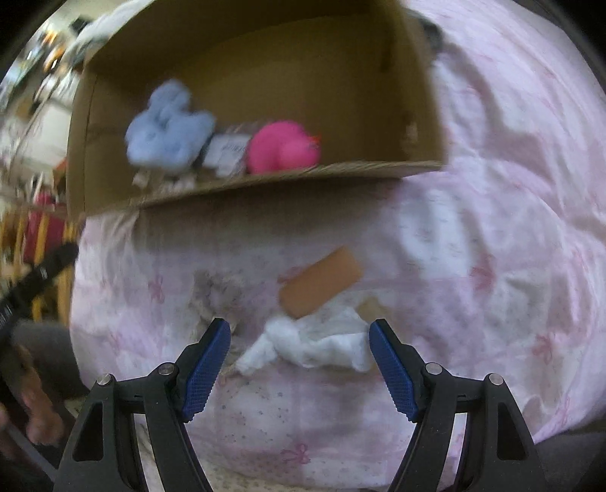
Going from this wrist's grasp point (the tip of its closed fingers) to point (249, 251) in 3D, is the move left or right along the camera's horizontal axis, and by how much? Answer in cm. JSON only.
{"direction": "left", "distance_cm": 3.7}

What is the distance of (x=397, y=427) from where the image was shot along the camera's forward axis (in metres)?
0.117

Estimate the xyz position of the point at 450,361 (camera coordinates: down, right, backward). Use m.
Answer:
(0.066, 0.098, -0.120)

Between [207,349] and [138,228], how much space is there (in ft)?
0.608

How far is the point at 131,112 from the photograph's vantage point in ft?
0.579

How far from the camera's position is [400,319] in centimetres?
12.7

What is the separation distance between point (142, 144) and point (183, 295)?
0.131m

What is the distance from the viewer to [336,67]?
14.1 centimetres

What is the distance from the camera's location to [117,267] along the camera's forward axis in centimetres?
19.9

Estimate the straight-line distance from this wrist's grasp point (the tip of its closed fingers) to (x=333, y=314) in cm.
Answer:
2.1

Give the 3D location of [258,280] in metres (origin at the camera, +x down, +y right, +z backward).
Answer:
(0.012, -0.029, -0.158)

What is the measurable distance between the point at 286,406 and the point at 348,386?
0.044 m

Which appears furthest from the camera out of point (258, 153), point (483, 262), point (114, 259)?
point (114, 259)

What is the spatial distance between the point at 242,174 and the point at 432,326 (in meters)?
0.171

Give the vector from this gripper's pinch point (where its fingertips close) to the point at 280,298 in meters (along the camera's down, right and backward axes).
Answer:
(-0.013, -0.015, -0.023)

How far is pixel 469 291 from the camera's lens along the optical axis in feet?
0.373

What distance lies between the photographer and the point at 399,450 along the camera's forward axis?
111mm

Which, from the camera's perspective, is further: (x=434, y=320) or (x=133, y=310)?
(x=133, y=310)

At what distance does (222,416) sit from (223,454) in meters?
0.042

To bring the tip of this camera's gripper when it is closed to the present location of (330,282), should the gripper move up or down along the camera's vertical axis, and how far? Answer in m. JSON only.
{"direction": "up", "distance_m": 0.025}

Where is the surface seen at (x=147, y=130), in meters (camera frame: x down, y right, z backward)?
(-0.116, -0.135, -0.147)

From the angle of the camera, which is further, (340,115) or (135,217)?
(135,217)

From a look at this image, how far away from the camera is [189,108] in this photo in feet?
0.585

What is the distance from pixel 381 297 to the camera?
0.131 meters

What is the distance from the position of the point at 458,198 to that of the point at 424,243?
0.143 ft

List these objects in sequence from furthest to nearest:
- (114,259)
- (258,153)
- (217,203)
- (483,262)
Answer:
(114,259) > (217,203) > (258,153) > (483,262)
